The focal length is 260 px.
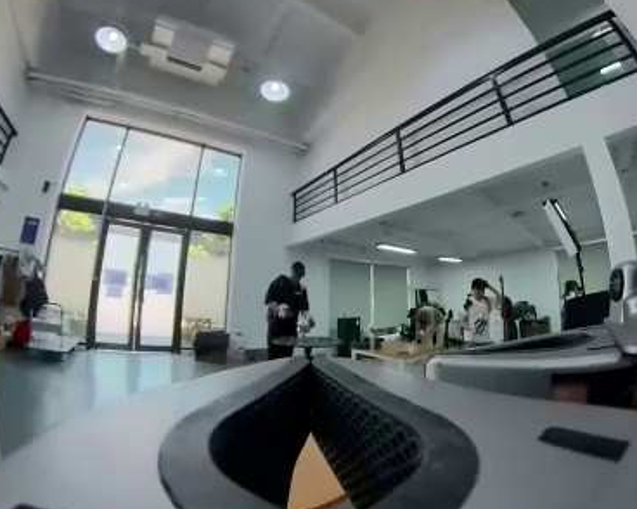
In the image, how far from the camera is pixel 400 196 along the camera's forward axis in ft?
10.363

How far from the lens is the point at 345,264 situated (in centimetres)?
630.9

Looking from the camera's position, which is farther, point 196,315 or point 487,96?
point 196,315

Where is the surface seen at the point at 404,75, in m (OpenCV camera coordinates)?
(1.300, -2.623, 3.255)

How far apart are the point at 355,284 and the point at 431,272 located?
251.8 cm

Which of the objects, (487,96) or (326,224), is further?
(326,224)

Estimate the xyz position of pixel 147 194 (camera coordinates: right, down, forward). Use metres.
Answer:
(-3.139, -1.058, 4.178)

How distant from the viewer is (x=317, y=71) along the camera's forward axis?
14.759 ft

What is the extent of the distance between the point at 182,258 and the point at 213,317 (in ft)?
4.097

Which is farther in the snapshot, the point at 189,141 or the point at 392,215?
the point at 189,141

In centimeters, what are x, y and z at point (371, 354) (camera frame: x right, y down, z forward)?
(70.5, 133.6, 339.2)

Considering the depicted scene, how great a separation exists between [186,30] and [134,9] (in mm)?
1252

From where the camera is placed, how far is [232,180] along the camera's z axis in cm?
517.8

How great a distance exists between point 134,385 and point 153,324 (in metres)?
1.742

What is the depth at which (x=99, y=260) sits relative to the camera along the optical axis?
363.3 cm

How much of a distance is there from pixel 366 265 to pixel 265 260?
8.966 ft

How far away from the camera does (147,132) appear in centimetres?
421.2

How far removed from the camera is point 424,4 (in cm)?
278.4

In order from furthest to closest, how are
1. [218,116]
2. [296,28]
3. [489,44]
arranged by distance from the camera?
[218,116]
[296,28]
[489,44]

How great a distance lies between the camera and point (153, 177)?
13.962ft

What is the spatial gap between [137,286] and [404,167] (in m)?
4.673

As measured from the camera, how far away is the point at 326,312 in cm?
579.2

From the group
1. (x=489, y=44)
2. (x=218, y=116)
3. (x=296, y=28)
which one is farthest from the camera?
(x=218, y=116)
